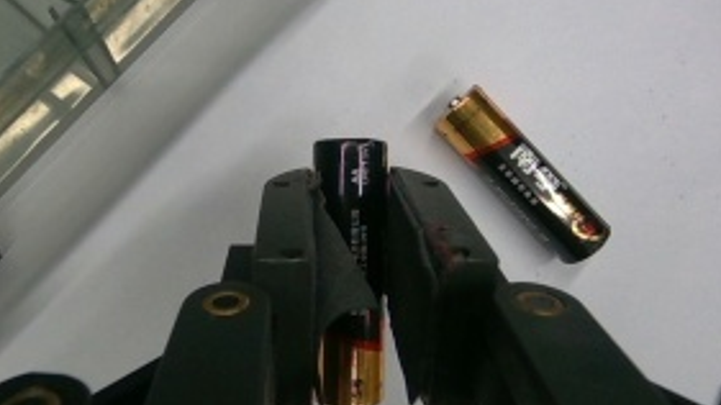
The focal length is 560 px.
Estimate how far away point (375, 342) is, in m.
0.09
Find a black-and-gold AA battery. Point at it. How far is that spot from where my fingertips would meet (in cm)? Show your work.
Where the fingertips would meet: at (346, 222), depth ≈ 11.2 cm
Black-and-gold AA battery: at (478, 132), depth ≈ 13.2 cm
Ahead = object depth − fingertip depth = 13.2 − 11.2 = 2.0 cm
Right of the fingertips ≈ 3.3 cm
Down from the fingertips ≈ -2.0 cm
Straight-line distance = √(ahead² + right² + down²) = √(2.0² + 3.3² + (-2.0)²) = 4.3 cm
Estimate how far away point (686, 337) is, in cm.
14.4
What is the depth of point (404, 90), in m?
0.14
